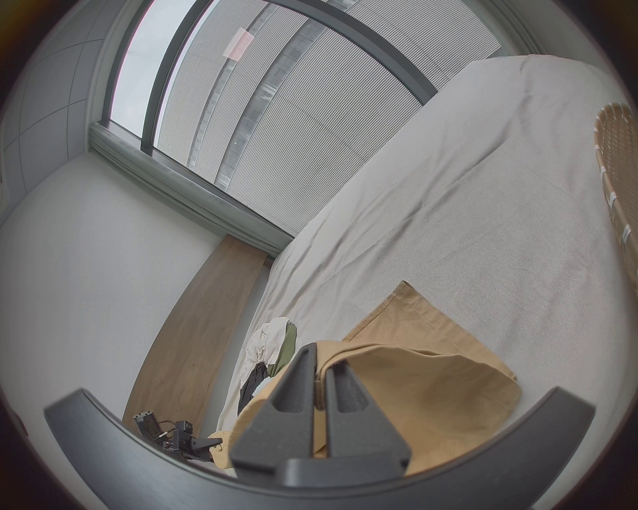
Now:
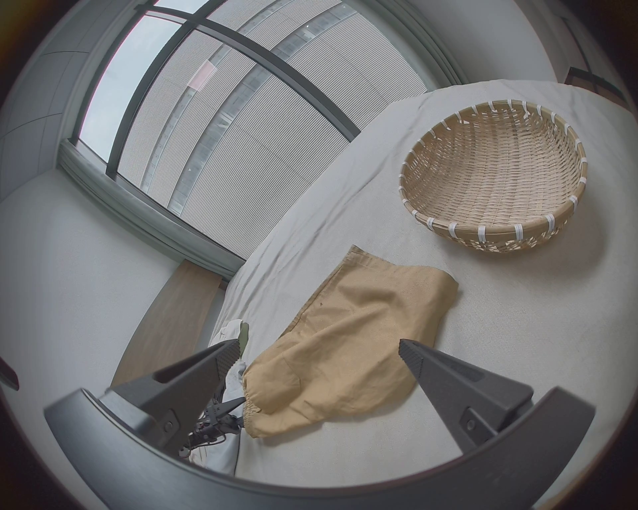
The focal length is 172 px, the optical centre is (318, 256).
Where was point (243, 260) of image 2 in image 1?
[291, 237]
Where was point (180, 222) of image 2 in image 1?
[223, 195]
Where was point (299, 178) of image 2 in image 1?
[360, 145]
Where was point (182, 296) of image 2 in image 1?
[224, 274]
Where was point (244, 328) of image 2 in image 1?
[291, 332]
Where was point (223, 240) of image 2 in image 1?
[270, 215]
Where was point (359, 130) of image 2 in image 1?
[436, 90]
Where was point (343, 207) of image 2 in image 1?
[450, 184]
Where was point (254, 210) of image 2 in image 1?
[305, 182]
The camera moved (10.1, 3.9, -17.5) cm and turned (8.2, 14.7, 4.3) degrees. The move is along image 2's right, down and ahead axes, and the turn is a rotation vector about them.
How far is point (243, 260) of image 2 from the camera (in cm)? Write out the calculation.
Same point in image 1: (291, 237)
Lens distortion: small
With the camera's turn undone = (291, 237) rotated by (-8.2, -14.7, -4.3) degrees = (242, 265)
Disparity in y = 265 - 260 = 5 px, too small to triangulate
Depth ≈ 145.6 cm
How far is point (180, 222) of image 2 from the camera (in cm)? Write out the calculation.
Same point in image 1: (223, 195)
Lens distortion: too large to triangulate
Depth ≈ 118.9 cm
